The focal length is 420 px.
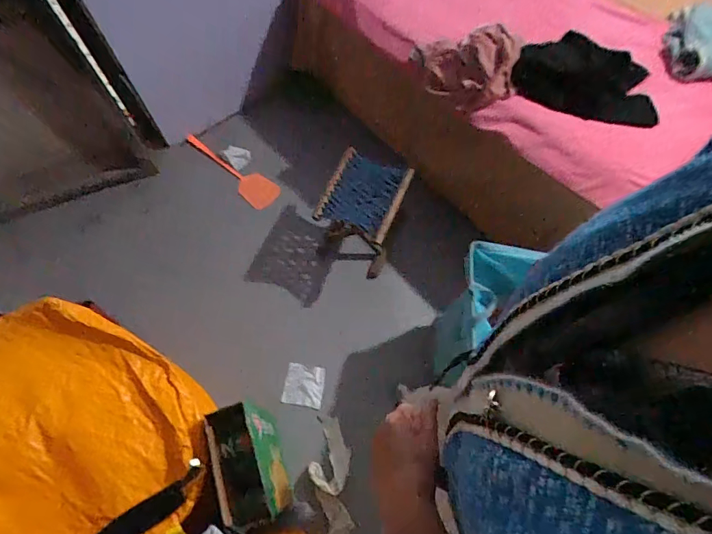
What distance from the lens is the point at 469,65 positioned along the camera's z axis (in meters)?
1.103

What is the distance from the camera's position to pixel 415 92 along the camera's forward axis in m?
1.133

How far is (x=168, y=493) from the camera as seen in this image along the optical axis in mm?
895

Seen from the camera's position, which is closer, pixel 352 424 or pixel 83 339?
pixel 83 339

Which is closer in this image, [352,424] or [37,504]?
[37,504]

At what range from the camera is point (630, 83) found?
3.863 feet

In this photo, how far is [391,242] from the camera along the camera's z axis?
146.8 cm

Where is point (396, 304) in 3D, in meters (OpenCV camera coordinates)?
(0.158, 0.150, 1.654)

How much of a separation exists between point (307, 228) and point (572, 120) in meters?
0.908

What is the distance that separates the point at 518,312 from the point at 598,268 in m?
0.074

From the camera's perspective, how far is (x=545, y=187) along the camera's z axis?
1455 millimetres

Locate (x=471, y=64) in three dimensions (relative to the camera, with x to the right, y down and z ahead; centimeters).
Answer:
(30.5, -53.6, 110.4)

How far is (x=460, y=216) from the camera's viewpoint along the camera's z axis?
4.830ft

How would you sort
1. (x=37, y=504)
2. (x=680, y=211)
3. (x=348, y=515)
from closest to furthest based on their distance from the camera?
(x=680, y=211)
(x=37, y=504)
(x=348, y=515)

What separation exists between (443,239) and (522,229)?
303mm

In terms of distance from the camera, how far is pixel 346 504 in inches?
48.92

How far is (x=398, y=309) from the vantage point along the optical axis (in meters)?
1.669

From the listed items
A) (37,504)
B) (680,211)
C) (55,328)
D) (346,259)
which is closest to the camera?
(680,211)

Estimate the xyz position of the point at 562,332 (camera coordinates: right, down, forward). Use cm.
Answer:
(12.9, 4.1, 26.1)

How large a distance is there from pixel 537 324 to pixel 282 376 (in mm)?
1679

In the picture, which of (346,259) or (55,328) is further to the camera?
(346,259)

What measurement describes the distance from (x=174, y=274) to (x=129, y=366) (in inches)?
30.24

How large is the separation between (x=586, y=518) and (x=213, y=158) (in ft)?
5.583
